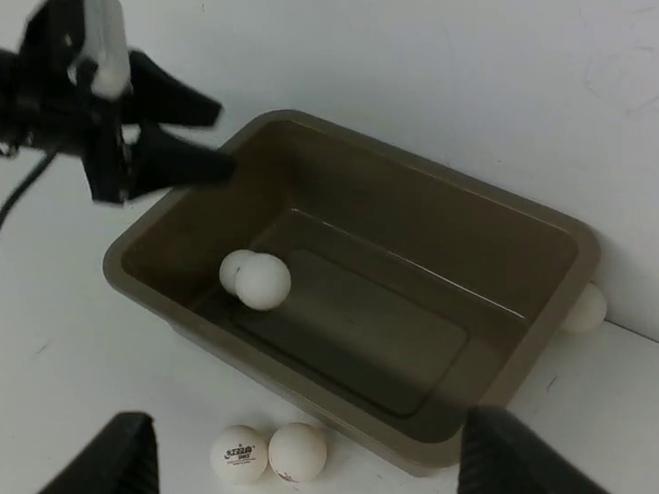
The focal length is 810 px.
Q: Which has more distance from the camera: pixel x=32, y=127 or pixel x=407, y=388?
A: Pixel x=407, y=388
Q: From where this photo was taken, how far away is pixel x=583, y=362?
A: About 64 cm
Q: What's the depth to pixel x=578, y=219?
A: About 61 cm
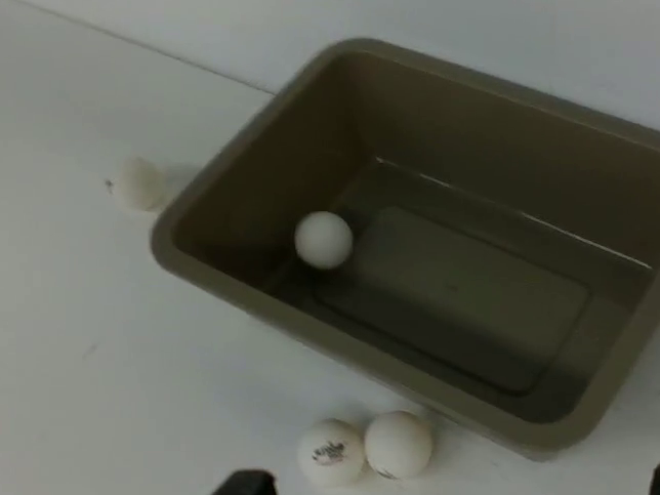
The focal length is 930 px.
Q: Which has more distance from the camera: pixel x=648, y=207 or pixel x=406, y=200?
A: Pixel x=406, y=200
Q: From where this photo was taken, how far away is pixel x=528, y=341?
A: About 60 cm
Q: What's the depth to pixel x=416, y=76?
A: About 65 cm
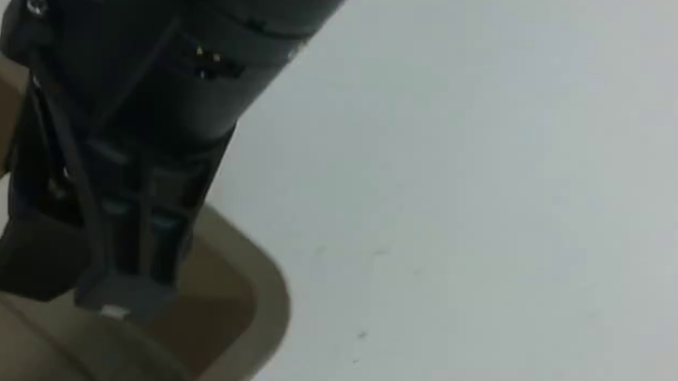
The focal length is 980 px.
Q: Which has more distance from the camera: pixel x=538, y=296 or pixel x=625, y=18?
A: Pixel x=625, y=18
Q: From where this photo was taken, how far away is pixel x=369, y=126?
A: About 57 cm
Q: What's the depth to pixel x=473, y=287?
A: About 52 cm
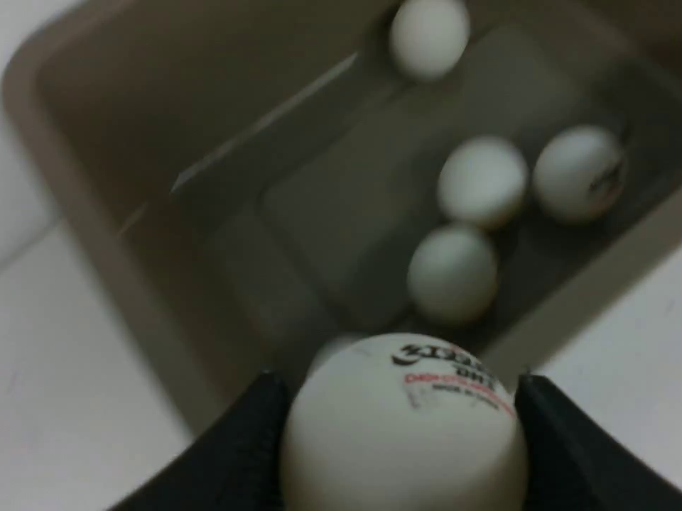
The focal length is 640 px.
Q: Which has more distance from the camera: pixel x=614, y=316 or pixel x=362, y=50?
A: Pixel x=362, y=50
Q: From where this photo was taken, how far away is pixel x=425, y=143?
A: About 35 cm
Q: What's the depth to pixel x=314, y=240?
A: About 34 cm
